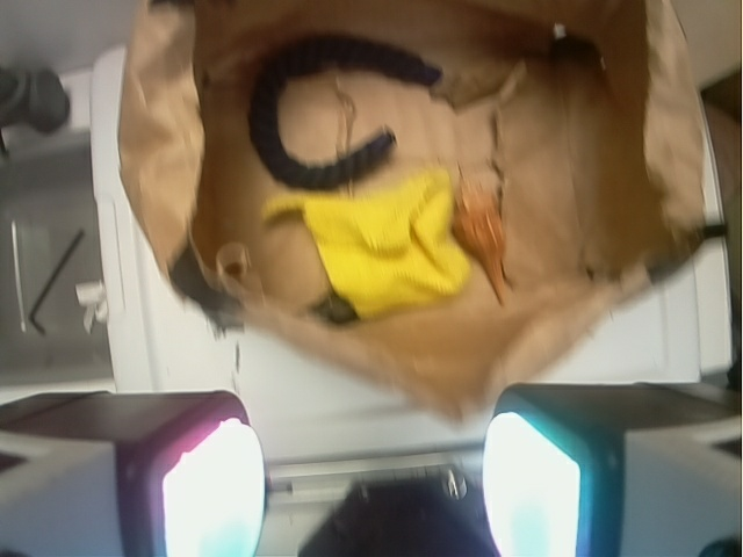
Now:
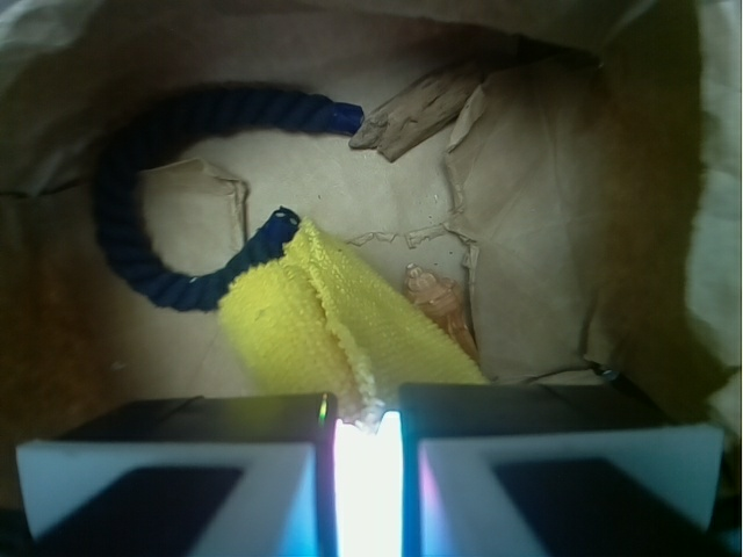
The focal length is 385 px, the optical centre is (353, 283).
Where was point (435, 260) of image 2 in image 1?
[478, 183]
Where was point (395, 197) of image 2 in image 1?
[455, 136]
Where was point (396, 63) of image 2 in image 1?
[470, 46]
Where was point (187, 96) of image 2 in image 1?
[328, 39]
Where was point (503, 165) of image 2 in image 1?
[533, 125]
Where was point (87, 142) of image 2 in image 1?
[255, 53]
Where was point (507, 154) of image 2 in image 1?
[537, 119]
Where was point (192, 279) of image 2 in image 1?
[301, 166]
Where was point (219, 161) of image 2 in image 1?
[336, 91]
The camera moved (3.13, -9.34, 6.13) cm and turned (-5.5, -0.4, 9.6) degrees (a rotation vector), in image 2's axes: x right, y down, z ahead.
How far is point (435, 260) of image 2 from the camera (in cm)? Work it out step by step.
Same point in image 1: (478, 183)
Lens distortion: small
Corrected for the turn = (478, 183) rotated by (5.5, 0.4, -9.6) degrees = (463, 122)
Shift in y = 122 − 260 = -138 px
Pixels from centre = 122 − 283 = -161 px
Depth = (focal length × move down − pixels from centre × move ahead) ÷ shift = (385 × (-9.34) − (-161) × 6.13) ÷ (-138) = (-3595.9 − (-986.93)) ÷ (-138) = -2608.97 ÷ (-138) = 18.9 cm
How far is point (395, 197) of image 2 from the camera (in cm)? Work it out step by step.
Same point in image 1: (455, 136)
Lens distortion: small
Corrected for the turn = (455, 136) rotated by (5.5, 0.4, -9.6) degrees = (432, 76)
Shift in y = 76 − 197 = -121 px
Pixels from centre = 76 − 283 = -207 px
Depth = (focal length × move down − pixels from centre × move ahead) ÷ shift = (385 × (-9.34) − (-207) × 6.13) ÷ (-121) = (-3595.9 − (-1268.91)) ÷ (-121) = -2326.99 ÷ (-121) = 19.2 cm
